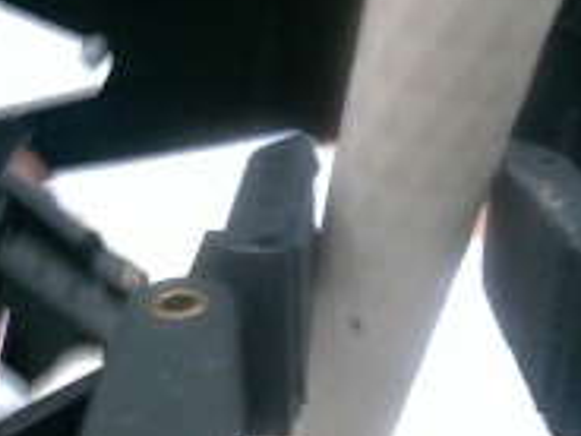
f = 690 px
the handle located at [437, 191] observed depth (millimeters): 90
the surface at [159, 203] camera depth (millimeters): 541
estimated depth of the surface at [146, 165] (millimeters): 599
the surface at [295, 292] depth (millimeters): 80
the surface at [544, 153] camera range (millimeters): 100
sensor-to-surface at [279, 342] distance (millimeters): 81
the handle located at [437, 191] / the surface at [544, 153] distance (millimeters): 22
